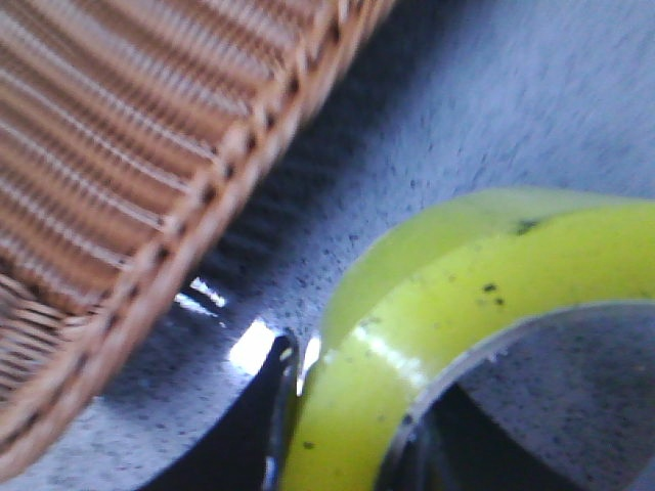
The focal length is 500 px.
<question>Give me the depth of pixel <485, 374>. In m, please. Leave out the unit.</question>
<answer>0.173</answer>
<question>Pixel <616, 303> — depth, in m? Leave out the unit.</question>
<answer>0.066</answer>
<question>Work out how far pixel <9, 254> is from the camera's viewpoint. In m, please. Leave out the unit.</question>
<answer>0.219</answer>
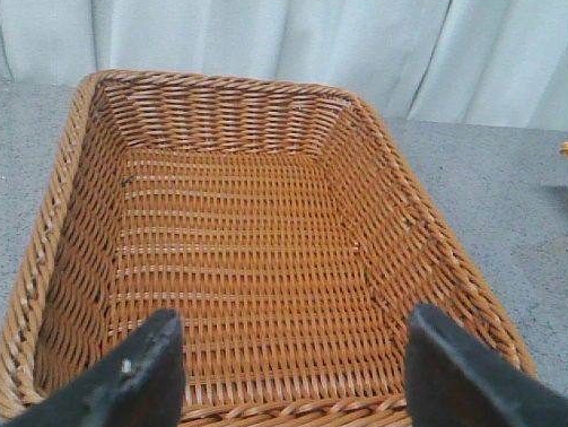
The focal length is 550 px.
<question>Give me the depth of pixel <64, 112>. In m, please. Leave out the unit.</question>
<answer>0.521</answer>
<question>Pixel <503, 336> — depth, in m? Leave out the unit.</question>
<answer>0.285</answer>
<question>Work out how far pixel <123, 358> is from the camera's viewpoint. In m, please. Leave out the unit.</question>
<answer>0.086</answer>
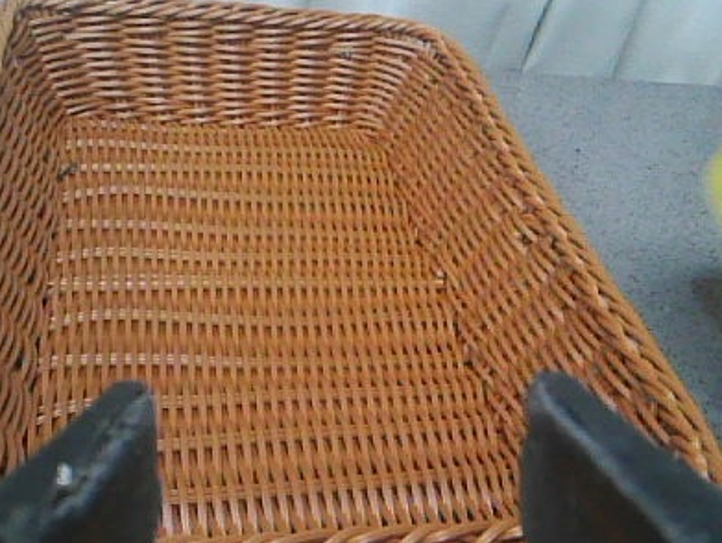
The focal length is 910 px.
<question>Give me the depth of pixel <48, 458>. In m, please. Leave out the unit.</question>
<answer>0.086</answer>
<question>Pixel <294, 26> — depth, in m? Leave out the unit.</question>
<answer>0.476</answer>
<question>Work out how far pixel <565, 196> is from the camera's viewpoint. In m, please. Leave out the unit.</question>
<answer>0.523</answer>
